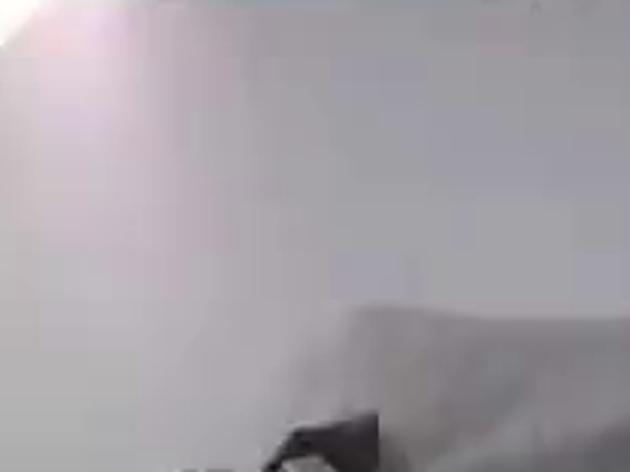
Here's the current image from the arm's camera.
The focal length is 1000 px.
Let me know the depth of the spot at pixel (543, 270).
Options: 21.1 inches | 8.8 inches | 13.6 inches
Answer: 13.6 inches
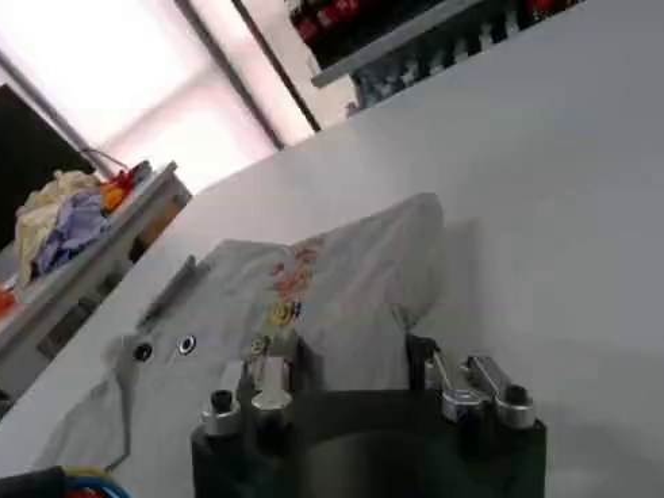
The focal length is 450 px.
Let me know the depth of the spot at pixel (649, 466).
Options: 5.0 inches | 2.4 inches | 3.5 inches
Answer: 5.0 inches
